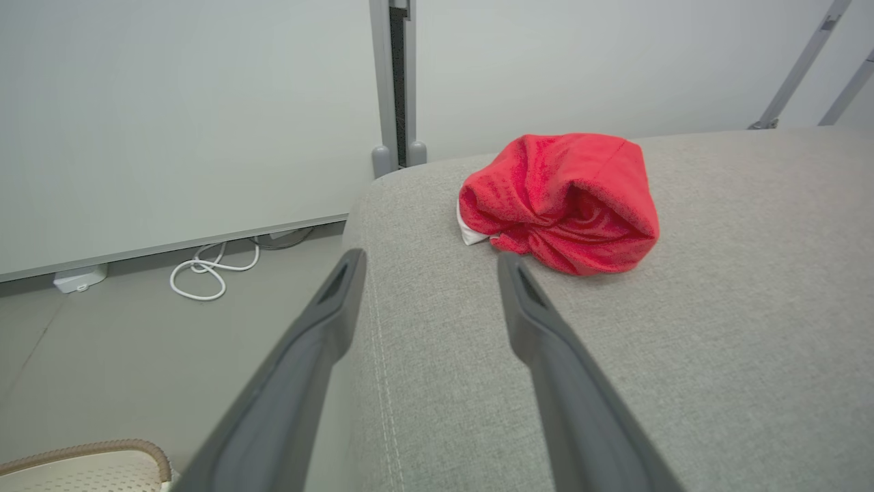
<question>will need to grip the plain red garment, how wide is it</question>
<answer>146 millimeters</answer>
